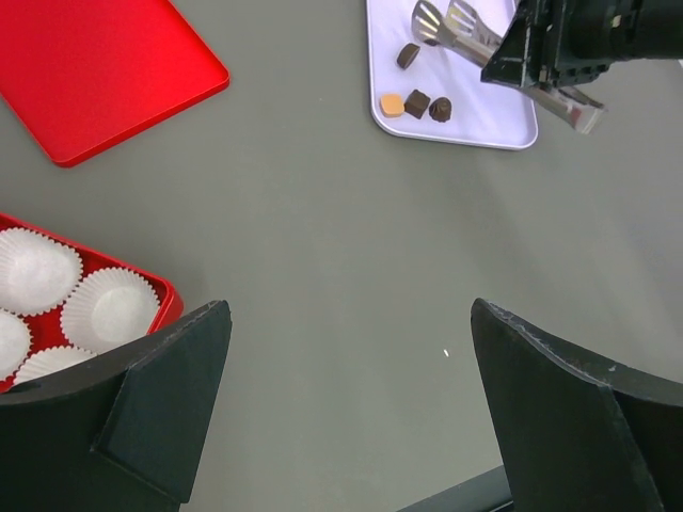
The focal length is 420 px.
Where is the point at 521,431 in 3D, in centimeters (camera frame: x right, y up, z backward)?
(4.5, -4.5, -10.6)

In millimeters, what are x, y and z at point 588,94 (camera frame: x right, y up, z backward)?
(346, 233, -591)

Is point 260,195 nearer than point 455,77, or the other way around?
point 260,195

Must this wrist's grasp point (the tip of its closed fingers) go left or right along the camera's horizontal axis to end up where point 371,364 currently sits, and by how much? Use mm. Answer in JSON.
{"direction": "right", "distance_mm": 23}

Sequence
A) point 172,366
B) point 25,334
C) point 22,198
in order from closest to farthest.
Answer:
point 172,366 < point 25,334 < point 22,198

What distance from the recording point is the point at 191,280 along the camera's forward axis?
1.285 feet

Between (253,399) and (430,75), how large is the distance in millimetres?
437

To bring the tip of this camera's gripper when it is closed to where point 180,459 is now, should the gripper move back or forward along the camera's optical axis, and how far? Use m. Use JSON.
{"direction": "back", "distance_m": 0.041}

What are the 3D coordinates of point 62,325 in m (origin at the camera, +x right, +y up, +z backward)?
(-0.230, -0.056, -0.333)

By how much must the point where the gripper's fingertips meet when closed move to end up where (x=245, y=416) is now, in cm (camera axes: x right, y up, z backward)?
(-9.0, -12.3, -21.9)

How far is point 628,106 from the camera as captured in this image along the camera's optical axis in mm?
602

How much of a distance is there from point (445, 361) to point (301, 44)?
1.325 feet

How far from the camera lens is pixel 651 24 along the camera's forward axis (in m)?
0.292

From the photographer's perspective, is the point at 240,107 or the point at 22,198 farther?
the point at 240,107

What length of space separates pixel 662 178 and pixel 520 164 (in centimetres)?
22.7

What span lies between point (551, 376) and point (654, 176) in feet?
2.067

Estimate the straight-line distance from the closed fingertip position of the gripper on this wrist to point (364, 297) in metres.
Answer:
0.277

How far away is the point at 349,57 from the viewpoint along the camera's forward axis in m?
0.513

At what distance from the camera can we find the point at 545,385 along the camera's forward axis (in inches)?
3.61

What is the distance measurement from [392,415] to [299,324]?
4.88 inches

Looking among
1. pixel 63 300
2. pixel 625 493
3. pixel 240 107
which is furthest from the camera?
pixel 240 107

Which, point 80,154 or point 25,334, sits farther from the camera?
point 80,154

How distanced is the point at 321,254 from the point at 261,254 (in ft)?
0.197

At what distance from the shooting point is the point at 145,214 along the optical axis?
1.312ft

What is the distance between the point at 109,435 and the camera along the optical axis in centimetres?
7.7

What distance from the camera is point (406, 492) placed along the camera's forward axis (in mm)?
380

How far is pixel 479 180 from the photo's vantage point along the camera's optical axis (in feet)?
1.642
